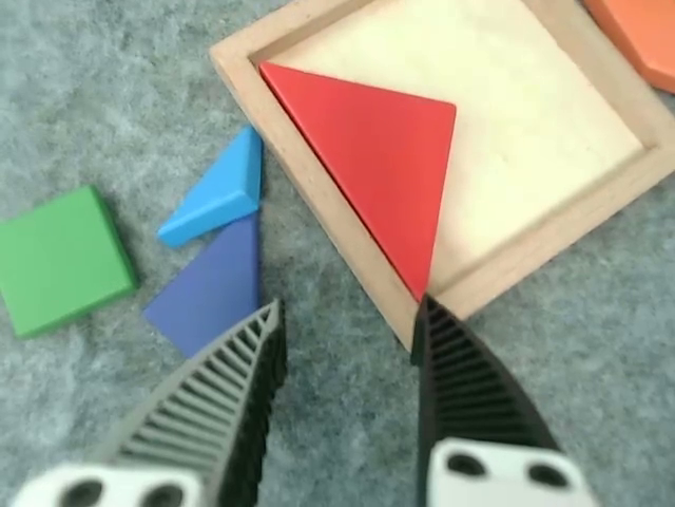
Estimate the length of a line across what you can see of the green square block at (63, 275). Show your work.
Physical size: about 3.6 cm
Edge pixels: (34, 208), (80, 314)
Apparent size = sqrt((80 - 34)^2 + (314 - 208)^2) = 116 px
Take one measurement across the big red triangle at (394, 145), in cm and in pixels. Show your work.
Physical size: about 4.9 cm
Edge pixels: (337, 185), (452, 105)
Apparent size = sqrt((452 - 337)^2 + (185 - 105)^2) = 140 px
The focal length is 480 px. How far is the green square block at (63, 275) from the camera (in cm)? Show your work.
Depth = focal length * physical size / apparent size = 480 * 3.6 / 116 = 14.9 cm
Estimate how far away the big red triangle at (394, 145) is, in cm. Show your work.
Depth = focal length * physical size / apparent size = 480 * 4.9 / 140 = 16.8 cm
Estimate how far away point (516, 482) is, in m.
0.077
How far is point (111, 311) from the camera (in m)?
0.152
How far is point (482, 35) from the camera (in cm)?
18.0
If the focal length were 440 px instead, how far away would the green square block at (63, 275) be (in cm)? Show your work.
Depth = focal length * physical size / apparent size = 440 * 3.6 / 116 = 13.7 cm
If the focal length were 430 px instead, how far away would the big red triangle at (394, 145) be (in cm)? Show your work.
Depth = focal length * physical size / apparent size = 430 * 4.9 / 140 = 15.1 cm
